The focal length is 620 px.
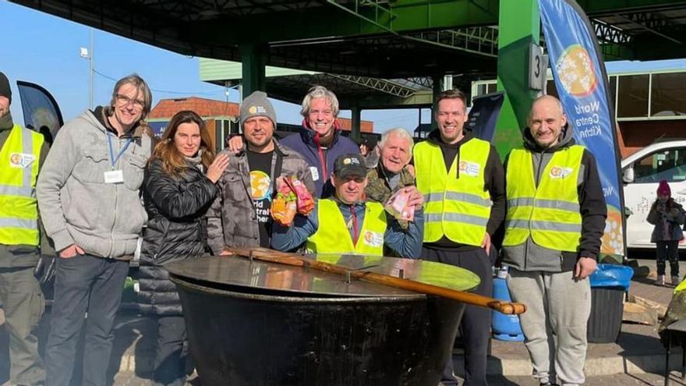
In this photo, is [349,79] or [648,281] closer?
[648,281]

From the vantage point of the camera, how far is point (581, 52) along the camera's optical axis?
5688 millimetres

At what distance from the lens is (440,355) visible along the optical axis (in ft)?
8.73

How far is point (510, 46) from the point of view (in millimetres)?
6312

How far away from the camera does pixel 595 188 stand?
3.68 meters

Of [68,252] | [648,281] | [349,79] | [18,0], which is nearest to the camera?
[68,252]

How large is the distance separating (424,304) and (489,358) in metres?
2.82

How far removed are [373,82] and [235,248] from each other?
32659mm

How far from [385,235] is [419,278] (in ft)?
2.79

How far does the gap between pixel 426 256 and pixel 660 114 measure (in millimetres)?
19024

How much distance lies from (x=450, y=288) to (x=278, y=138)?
6.98 feet

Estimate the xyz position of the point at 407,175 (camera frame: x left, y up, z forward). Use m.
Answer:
(-0.39, 0.11, 3.80)

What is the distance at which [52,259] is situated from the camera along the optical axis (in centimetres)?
445

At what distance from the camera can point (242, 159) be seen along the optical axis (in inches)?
150

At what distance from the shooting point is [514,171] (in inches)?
152

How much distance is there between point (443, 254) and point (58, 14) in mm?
16577

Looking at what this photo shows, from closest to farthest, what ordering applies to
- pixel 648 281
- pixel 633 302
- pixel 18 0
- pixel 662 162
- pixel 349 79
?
pixel 633 302 → pixel 648 281 → pixel 662 162 → pixel 18 0 → pixel 349 79

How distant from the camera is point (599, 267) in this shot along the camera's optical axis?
5.39 m

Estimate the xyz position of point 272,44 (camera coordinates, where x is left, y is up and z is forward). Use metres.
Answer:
(2.35, 4.95, 20.64)

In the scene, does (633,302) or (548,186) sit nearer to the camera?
(548,186)

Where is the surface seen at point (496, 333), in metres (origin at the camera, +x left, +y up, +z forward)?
(-1.36, -1.24, 5.49)

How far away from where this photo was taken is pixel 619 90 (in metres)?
20.3

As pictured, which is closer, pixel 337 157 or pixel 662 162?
pixel 337 157
